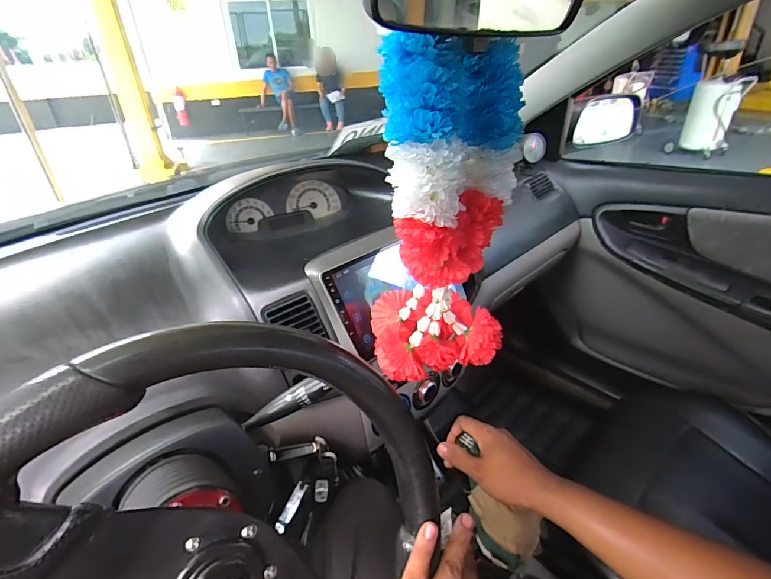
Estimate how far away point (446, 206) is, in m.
0.364
